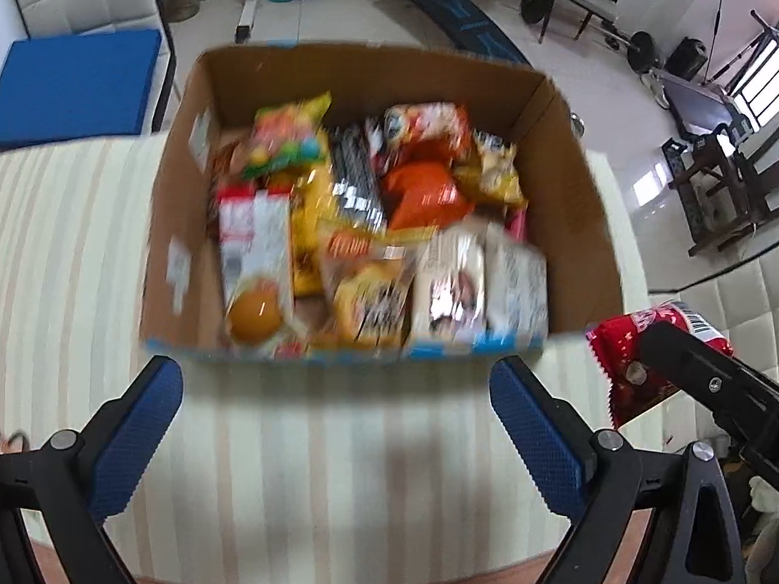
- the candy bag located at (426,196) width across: 6.0 cm
